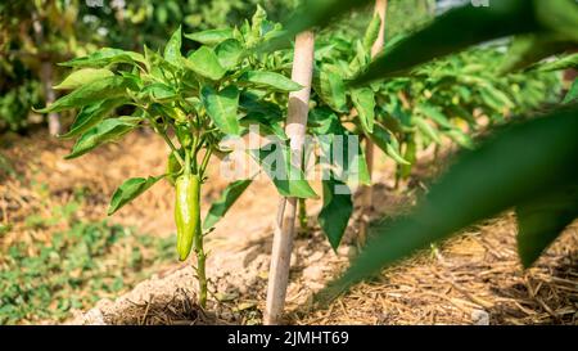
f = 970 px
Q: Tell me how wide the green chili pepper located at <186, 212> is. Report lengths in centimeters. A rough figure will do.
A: 3 cm
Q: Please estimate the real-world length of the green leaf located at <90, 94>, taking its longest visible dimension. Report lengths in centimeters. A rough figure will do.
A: 12 cm
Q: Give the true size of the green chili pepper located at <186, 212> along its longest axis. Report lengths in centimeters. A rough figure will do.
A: 12 cm
